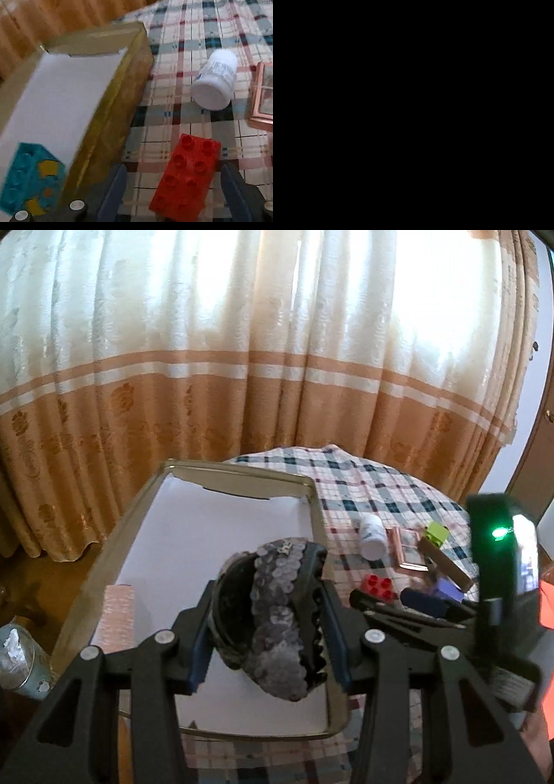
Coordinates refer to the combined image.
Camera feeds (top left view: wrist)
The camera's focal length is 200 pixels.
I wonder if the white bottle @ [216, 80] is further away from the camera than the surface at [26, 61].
No
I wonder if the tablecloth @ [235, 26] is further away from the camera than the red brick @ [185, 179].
Yes
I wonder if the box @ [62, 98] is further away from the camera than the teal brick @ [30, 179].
Yes
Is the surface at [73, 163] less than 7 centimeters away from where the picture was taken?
No
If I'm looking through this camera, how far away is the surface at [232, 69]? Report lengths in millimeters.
About 159 millimeters from the camera.
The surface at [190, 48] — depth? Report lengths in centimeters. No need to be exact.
Approximately 24 centimeters.
